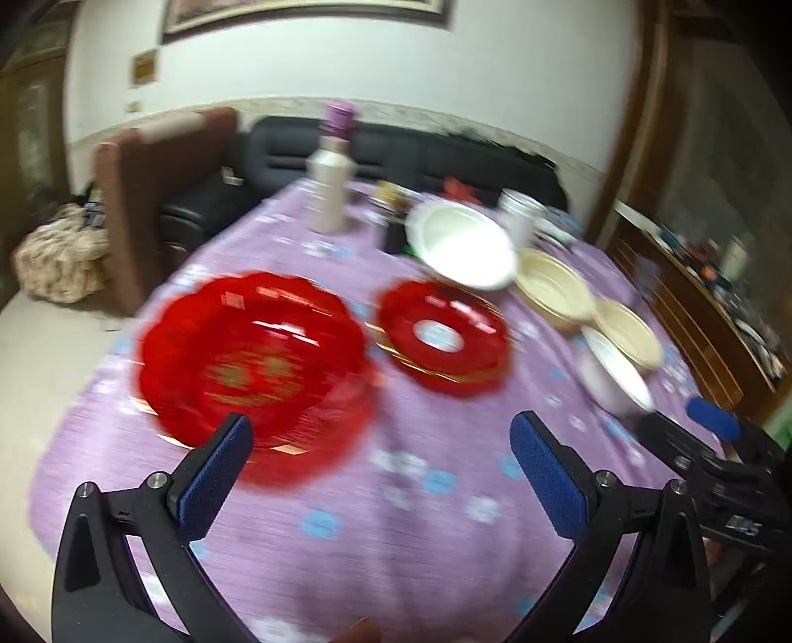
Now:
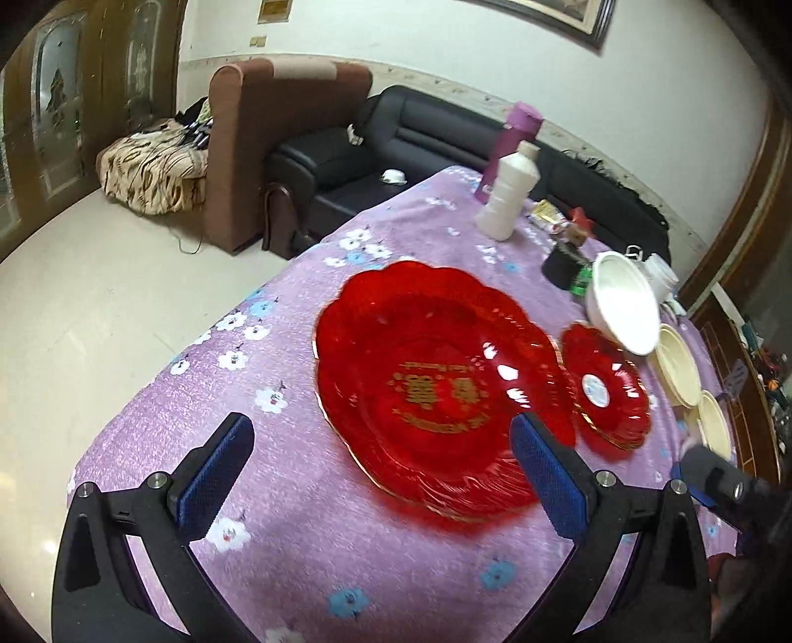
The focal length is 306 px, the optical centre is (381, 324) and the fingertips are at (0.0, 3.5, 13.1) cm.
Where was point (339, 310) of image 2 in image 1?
[156, 330]
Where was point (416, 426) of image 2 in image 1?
[232, 404]
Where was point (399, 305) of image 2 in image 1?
[209, 314]
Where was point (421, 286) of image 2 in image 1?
[229, 294]
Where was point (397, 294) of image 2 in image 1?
[204, 306]
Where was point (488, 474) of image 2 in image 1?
[294, 431]
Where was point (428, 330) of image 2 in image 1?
[240, 327]
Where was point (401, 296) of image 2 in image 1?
[208, 307]
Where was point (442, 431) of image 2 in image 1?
[256, 404]
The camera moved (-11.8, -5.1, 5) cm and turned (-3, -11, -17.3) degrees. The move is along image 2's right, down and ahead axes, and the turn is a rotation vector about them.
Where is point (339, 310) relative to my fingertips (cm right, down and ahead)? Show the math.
Match in image 1: (156, 330)
Lens distortion: too large to triangulate
Depth by eye ≈ 20.1 cm
Right of the camera = (x - centre x) · depth / focal length = (339 - 381) · 20.1 / 306 = -2.8 cm
Down from the camera = (y - centre y) · depth / focal length = (310 - 324) · 20.1 / 306 = -0.9 cm
Offset = (right, down, depth) - fingertips = (-2.8, -0.9, 20.1) - (0.0, 3.5, 13.1) = (-2.8, -4.4, 7.0) cm
Between the fingers? no
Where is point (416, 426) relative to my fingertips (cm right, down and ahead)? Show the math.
Match in image 1: (232, 404)
Lens distortion: too large to triangulate
Depth by eye ≈ 20.5 cm
Right of the camera ≈ 2.4 cm
Down from the camera ≈ 7.1 cm
Offset = (right, down, depth) - fingertips = (2.4, 7.1, 20.5) - (0.0, 3.5, 13.1) = (2.4, 3.6, 7.4) cm
Between the fingers? no
